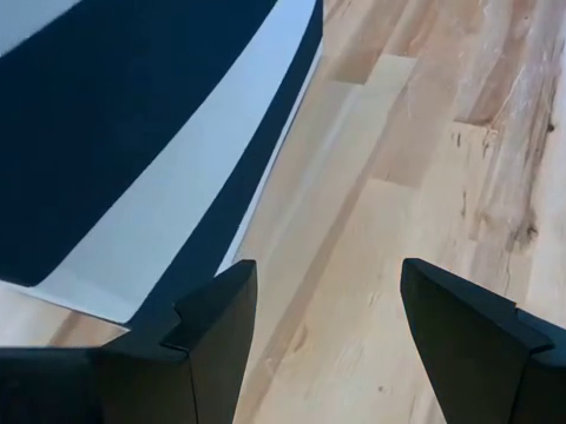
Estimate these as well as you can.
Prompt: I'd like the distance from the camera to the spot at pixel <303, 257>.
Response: 12.7 inches.

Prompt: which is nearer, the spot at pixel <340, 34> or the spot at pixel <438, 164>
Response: The spot at pixel <438, 164>.

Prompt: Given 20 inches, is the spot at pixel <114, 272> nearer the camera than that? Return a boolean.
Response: True

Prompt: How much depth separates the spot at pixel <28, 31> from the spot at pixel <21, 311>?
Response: 8.3 inches.

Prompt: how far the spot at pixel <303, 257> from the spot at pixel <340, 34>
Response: 13.3 inches.

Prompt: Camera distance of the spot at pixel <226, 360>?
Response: 3.1 inches.

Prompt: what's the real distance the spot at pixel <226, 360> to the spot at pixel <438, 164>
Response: 13.1 inches.

